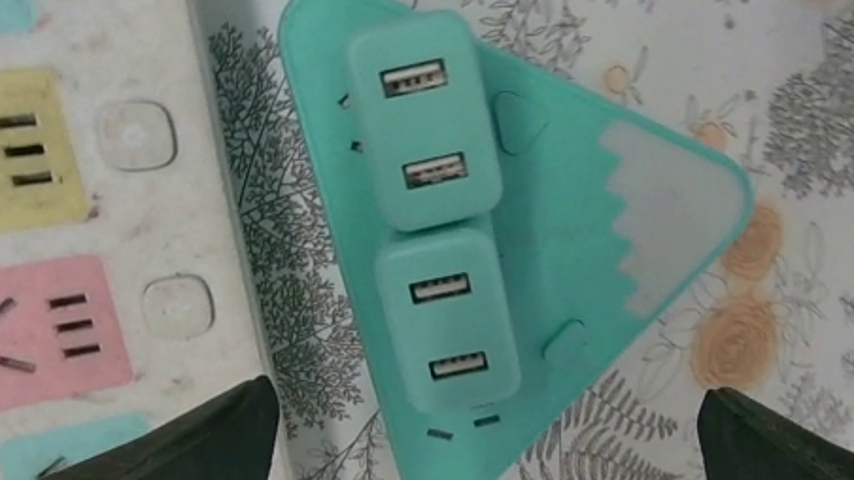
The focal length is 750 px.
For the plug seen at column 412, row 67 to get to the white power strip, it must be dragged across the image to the left.
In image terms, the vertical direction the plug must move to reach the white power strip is down.
